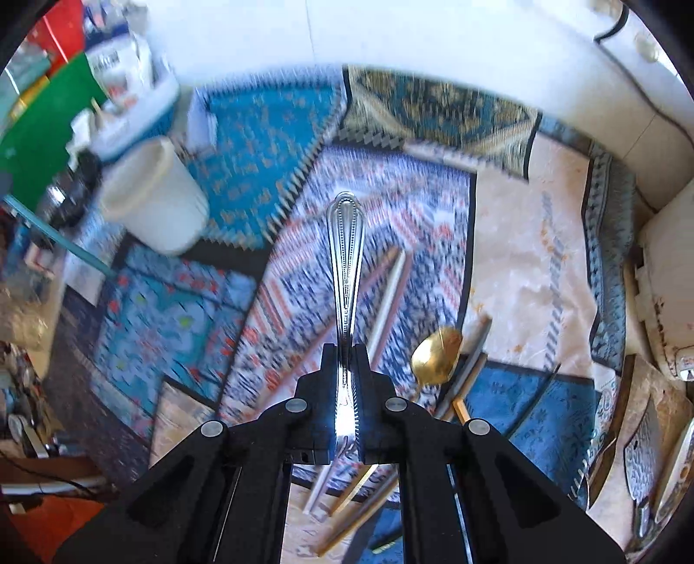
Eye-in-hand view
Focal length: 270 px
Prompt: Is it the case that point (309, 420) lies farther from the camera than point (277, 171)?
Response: No.

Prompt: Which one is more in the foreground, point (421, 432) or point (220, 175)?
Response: Point (421, 432).

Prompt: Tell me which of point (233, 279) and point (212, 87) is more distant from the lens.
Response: Point (212, 87).

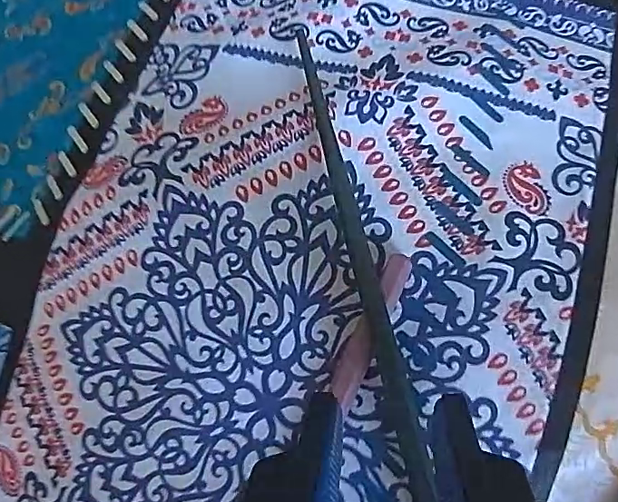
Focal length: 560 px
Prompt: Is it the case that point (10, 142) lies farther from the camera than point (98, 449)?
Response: Yes.

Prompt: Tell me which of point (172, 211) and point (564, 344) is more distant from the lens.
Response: Point (172, 211).

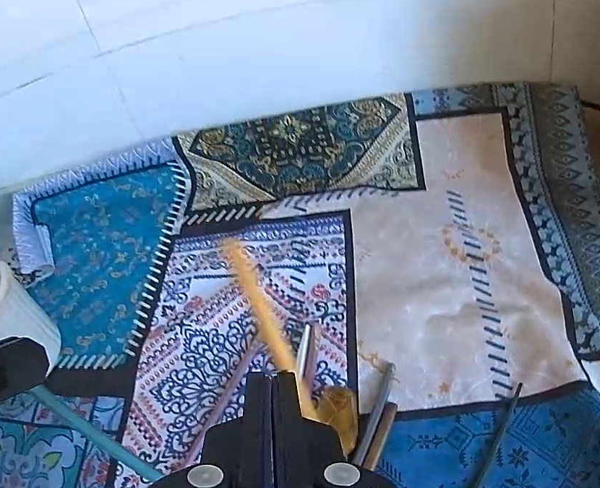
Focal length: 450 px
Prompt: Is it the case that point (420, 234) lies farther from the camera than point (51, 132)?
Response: No.

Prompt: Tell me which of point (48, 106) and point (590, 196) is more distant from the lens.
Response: Point (48, 106).

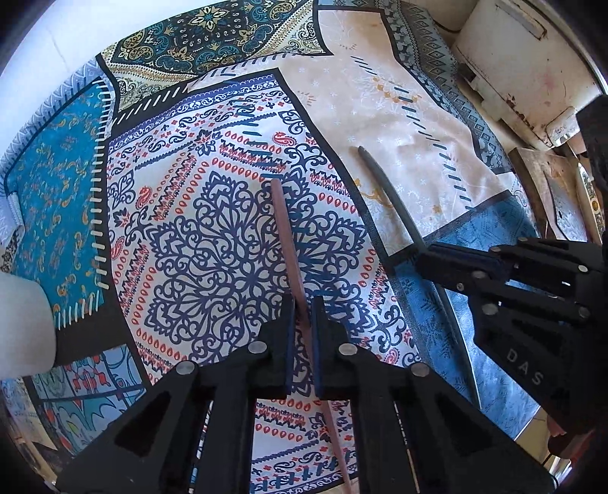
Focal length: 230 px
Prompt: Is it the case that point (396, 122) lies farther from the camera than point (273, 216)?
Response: Yes.

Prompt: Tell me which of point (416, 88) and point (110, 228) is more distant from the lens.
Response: Point (416, 88).

